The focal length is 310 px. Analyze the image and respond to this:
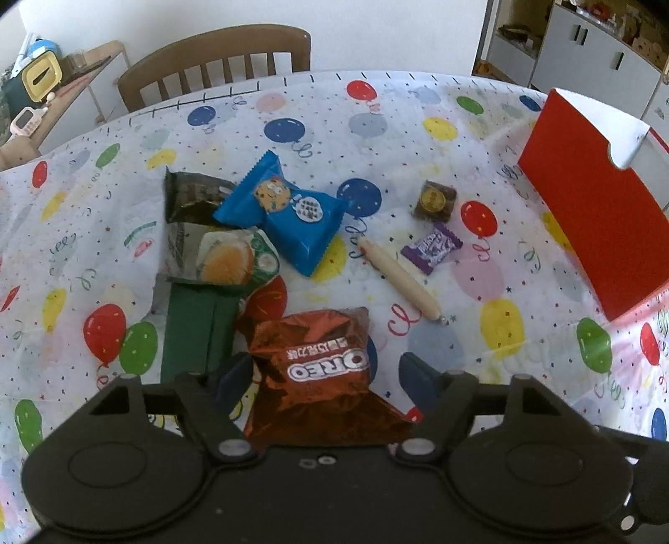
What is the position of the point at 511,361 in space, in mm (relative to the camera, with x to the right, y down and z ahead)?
(126, 52, 185)

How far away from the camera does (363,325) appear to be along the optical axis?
0.524 ft

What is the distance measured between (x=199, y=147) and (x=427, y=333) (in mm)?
293

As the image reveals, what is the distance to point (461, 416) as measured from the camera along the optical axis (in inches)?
2.78

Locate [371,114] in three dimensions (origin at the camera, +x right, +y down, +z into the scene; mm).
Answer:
(49, -198, 320)

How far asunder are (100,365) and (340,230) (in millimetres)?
211

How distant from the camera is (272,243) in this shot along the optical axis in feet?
0.67

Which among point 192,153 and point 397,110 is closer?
point 192,153

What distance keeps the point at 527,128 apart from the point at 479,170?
0.540 ft

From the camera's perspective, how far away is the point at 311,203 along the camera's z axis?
0.21m

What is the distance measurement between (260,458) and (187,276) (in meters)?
0.19

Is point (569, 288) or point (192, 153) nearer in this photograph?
point (569, 288)

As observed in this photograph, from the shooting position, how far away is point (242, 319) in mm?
194

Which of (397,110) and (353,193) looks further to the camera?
(397,110)

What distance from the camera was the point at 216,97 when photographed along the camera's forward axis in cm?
34.9

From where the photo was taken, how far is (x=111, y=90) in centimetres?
59.1

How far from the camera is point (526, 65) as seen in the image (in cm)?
163.1

